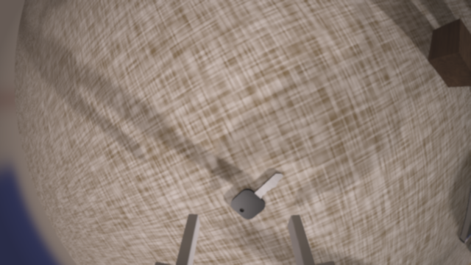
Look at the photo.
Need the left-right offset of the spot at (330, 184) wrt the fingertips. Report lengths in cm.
Right: 6.9 centimeters.

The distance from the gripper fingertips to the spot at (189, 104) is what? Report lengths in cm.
Roughly 10.0 centimeters.

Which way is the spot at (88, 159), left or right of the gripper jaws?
Left.

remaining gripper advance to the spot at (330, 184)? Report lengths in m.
Roughly 0.017 meters.

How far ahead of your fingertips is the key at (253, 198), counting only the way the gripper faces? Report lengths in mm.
Roughly 21 millimeters.

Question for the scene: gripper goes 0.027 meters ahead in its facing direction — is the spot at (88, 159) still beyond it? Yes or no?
Yes.

